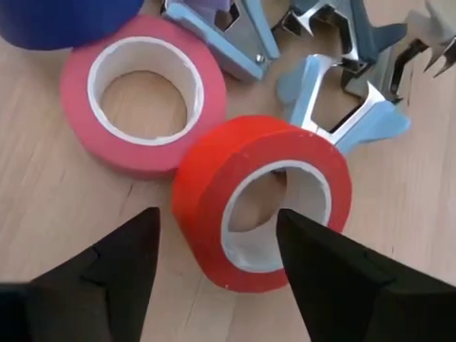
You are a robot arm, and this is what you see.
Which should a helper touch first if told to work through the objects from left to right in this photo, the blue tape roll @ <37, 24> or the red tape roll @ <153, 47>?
the blue tape roll
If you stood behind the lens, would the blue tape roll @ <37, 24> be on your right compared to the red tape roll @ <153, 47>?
no
